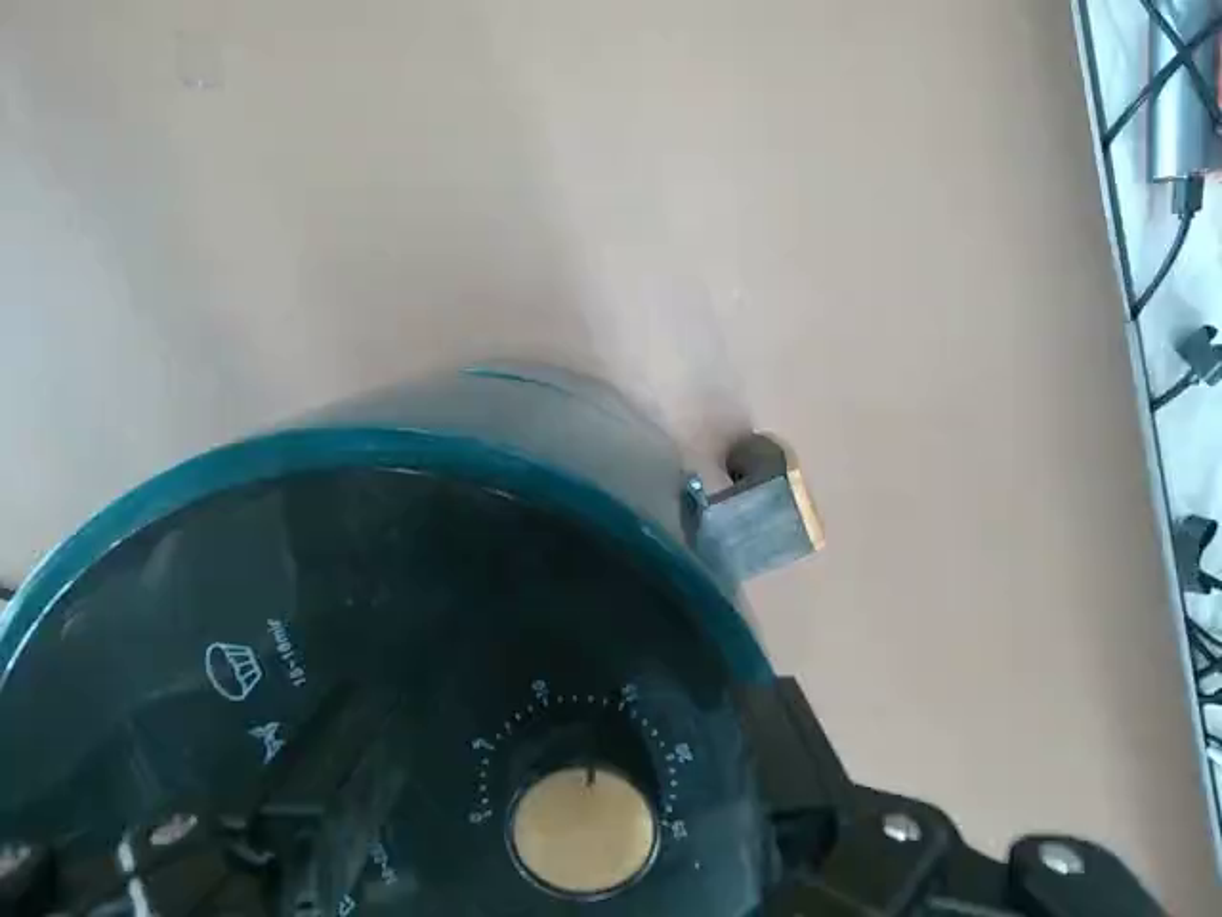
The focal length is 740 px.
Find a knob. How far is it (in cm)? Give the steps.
Location: (587, 830)
Edges: (512, 830), (653, 830)
Size in the image = 653 − 512 = 141 px
Physical size ≈ 3.1 cm
Distance = focal length × physical size ÷ size in the image = 740 × 3.1 ÷ 141 = 16.3 cm
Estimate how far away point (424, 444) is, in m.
0.168
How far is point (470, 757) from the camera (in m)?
0.177
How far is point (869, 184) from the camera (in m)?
0.407
